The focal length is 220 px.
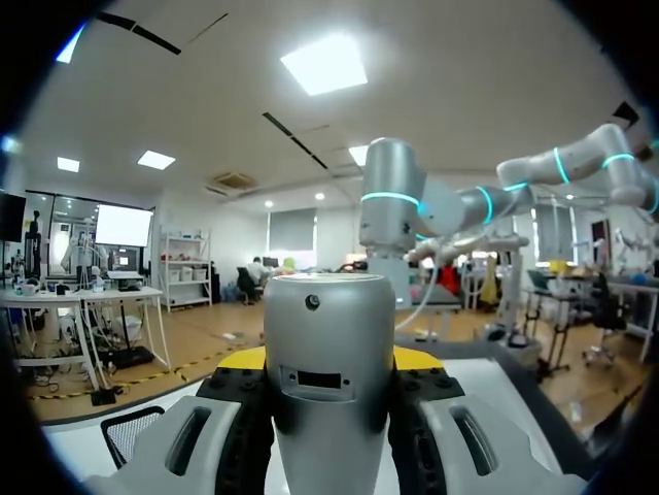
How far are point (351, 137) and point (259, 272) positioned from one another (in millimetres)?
3933

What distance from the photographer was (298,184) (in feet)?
13.750

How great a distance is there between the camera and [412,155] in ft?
1.078

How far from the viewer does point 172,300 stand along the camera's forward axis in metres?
3.368

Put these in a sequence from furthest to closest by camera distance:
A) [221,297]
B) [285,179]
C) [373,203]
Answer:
[221,297] → [285,179] → [373,203]

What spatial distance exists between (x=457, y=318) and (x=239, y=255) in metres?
5.106

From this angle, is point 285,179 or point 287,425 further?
point 285,179

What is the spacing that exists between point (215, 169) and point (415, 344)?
3.956 meters

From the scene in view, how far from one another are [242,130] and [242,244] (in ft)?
11.755

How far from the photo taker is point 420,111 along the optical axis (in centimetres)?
192.5

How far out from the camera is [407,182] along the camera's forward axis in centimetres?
31.9

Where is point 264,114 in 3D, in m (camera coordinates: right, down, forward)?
(-0.787, -1.560, 1.979)

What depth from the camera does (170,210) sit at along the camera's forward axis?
367.2cm

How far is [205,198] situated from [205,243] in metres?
1.099

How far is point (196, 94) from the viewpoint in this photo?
141.6 cm

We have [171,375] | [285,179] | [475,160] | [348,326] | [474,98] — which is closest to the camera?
[348,326]

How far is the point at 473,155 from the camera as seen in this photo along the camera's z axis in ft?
8.586

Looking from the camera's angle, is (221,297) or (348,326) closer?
(348,326)

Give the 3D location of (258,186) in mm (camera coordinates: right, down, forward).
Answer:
(-1595, -1449, 4245)

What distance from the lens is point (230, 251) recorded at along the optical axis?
5.039m

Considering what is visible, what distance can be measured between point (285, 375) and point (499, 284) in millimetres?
4526

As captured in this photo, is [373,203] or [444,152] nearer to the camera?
[373,203]

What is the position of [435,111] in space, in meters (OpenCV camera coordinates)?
(1.124, -1.603, 1.870)
